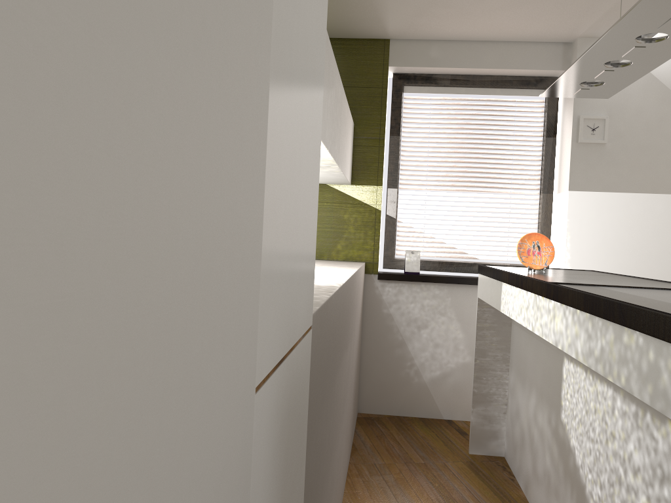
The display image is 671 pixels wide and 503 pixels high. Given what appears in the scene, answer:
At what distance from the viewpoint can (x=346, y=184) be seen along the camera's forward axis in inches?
162

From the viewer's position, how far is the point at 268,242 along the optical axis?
2.37 feet

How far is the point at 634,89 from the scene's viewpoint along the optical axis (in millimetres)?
3860

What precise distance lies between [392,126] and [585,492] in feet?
9.37

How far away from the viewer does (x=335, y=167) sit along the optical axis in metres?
3.15

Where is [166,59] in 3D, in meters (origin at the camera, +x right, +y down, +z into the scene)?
(-0.11, -0.12, 0.36)

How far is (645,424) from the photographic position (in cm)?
165

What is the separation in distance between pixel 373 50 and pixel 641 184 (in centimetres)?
204

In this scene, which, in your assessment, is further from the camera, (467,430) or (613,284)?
(467,430)

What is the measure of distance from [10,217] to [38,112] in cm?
5

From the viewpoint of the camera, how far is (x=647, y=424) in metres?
1.64

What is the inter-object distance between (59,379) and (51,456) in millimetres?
33

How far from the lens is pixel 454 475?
10.3ft

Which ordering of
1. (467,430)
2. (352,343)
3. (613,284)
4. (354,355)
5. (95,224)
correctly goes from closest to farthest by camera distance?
(95,224) → (613,284) → (352,343) → (354,355) → (467,430)

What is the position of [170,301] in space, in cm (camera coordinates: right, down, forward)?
(-11, 3, 39)

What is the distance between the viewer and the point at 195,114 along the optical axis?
423 millimetres

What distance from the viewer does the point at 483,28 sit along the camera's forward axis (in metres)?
3.80

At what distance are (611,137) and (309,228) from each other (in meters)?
3.44

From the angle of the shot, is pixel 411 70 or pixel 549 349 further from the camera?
pixel 411 70

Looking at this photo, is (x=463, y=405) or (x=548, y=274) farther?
(x=463, y=405)

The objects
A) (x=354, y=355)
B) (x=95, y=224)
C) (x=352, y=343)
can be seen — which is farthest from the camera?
(x=354, y=355)

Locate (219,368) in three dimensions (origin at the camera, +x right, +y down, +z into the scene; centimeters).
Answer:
(-10, 10, 52)

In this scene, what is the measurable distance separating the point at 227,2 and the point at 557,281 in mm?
1881
